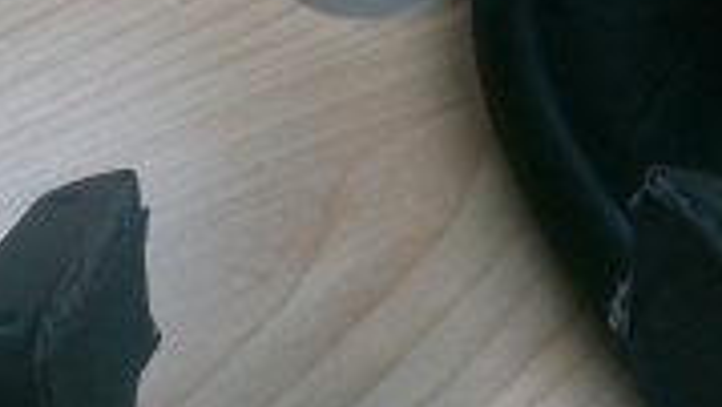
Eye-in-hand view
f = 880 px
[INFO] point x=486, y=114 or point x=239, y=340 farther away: point x=486, y=114
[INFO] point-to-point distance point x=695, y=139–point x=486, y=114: 44 mm
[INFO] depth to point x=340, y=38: 201 mm
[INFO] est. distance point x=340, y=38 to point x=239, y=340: 74 mm
